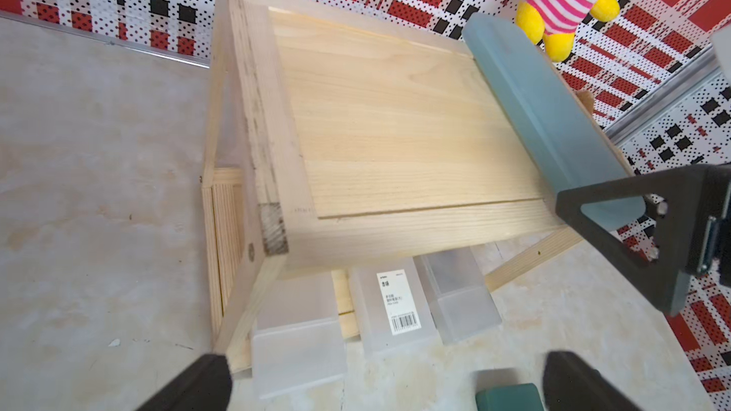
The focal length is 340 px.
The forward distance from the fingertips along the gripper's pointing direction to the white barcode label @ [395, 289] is 19.5 cm.
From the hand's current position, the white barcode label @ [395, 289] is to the right.
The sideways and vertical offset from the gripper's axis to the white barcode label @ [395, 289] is 1.0 cm right and 16.0 cm down.
